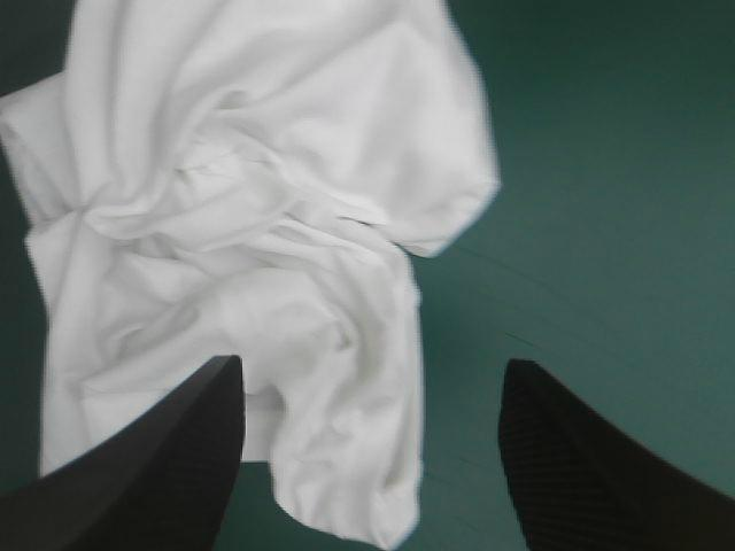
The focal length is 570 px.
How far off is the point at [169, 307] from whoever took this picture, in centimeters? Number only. 25.8
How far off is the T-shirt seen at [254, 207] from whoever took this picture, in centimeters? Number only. 24.0
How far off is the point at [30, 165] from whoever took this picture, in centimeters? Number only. 27.0
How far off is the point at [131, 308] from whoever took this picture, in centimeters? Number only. 26.4
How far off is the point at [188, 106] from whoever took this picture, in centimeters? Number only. 22.3
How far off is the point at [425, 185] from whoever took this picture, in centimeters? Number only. 26.0
